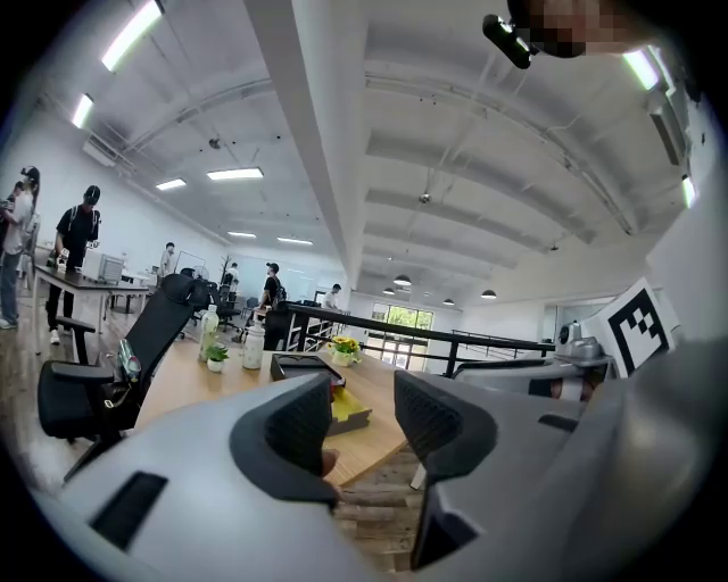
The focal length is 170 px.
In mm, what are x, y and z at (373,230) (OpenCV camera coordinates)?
(262, -1792, 4896)

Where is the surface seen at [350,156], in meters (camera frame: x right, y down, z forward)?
(-0.165, -1.606, 1.736)

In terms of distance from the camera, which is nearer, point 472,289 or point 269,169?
point 269,169

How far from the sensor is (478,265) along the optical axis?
561.6cm

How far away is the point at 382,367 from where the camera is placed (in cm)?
102.1

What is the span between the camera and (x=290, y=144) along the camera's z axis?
7.601 ft

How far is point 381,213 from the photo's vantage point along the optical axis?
13.591 ft

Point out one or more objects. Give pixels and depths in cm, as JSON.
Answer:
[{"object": "white vaulted ceiling", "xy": [455, 149], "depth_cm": 195.9}]

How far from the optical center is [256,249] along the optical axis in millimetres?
5217

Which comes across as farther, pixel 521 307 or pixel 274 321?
pixel 521 307

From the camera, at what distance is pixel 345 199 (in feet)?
6.90

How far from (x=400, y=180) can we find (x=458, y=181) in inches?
43.10

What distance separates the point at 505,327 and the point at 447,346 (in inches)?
109.01

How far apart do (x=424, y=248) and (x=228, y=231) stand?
22.003ft

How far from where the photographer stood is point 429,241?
191.77 inches

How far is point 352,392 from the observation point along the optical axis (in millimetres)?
606

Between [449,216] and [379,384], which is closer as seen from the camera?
[379,384]

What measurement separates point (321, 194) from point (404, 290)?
5.06 m
